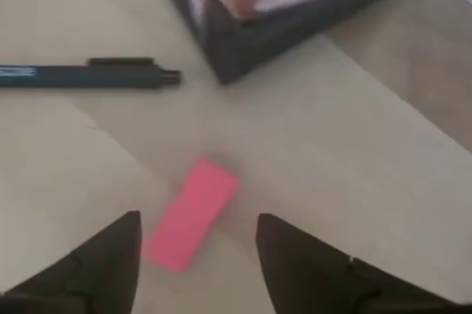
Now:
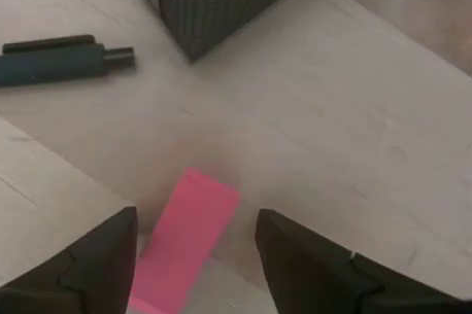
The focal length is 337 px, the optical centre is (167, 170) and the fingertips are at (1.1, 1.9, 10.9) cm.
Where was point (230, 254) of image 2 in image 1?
[228, 229]
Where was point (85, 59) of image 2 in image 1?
[145, 75]
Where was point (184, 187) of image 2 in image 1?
[197, 172]
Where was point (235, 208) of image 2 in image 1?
[234, 190]
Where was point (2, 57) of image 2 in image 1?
[88, 67]
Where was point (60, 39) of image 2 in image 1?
[130, 59]
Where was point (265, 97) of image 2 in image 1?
[272, 116]
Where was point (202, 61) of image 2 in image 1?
[230, 85]
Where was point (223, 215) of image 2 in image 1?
[227, 196]
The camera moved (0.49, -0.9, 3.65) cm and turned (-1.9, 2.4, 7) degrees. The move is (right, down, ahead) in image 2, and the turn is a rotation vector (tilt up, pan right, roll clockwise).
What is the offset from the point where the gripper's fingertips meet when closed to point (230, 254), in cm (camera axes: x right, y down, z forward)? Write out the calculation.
Match in image 1: (228, 229)
Lens distortion: small
Corrected for the turn = (228, 229) rotated by (1.9, -2.4, -7) degrees = (219, 210)
Parallax in y = 210 - 254 = -44 px
Pixels from centre = 210 - 170 = 40 px
Depth = (focal length * move down - pixels from centre * move ahead) / parallax = (337 * (-0.9) - 40 * 3.65) / (-44) = (-303.3 - 146) / (-44) = -449.3 / (-44) = 10.2 cm
Right of the camera = (x - centre x) * depth / focal length = (230 - 167) * 10.2 / 337 = 1.9 cm
Down from the camera = (y - centre y) * depth / focal length = (254 - 170) * 10.2 / 337 = 2.5 cm
From the fingertips = (right, down, depth) - fingertips = (1.9, 2.5, 10.2) - (1.1, 1.9, 10.9) = (0.8, 0.6, -0.7) cm
Between the fingers? yes
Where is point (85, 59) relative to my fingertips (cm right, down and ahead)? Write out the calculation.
Match in image 1: (145, 75)
Lens distortion: small
Corrected for the turn = (145, 75) rotated by (1.9, -2.4, -7) degrees = (118, 67)
Parallax in x = 118 - 85 = 33 px
Pixels from centre = 118 - 167 = -49 px
Depth = (focal length * move right - pixels from centre * move ahead) / parallax = (337 * 0.49 - (-49) * 3.65) / 33 = (165.13 - (-178.85)) / 33 = 343.98 / 33 = 10.4 cm
Right of the camera = (x - centre x) * depth / focal length = (85 - 167) * 10.4 / 337 = -2.5 cm
Down from the camera = (y - centre y) * depth / focal length = (59 - 170) * 10.4 / 337 = -3.4 cm
From the fingertips = (right, down, depth) - fingertips = (-2.5, -3.4, 10.4) - (1.1, 1.9, 10.9) = (-3.6, -5.3, -0.5) cm
Between the fingers? no
